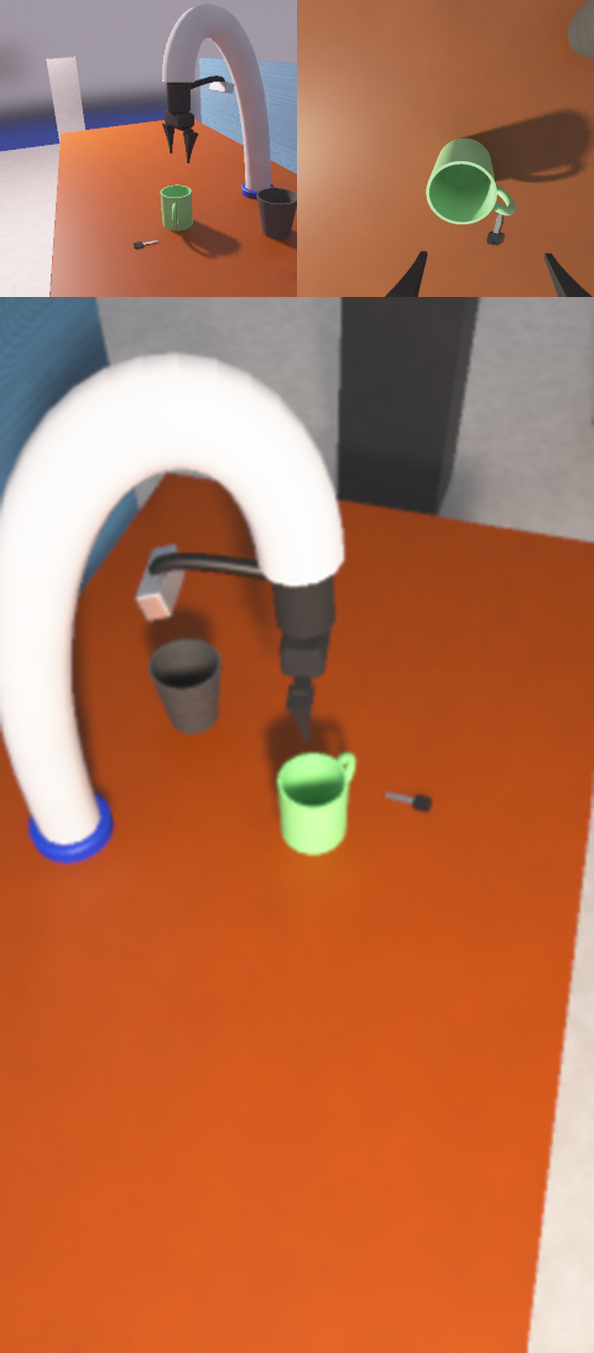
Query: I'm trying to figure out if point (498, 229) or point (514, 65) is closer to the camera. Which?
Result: point (514, 65)
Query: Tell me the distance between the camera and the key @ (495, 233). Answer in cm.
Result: 34.6
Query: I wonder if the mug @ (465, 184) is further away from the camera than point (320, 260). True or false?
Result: false
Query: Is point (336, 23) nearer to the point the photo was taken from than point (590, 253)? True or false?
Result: true
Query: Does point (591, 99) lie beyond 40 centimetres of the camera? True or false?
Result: false
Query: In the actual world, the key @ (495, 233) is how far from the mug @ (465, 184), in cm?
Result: 9.2
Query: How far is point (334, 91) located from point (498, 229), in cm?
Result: 29.2
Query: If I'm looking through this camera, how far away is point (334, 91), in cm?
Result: 31.0
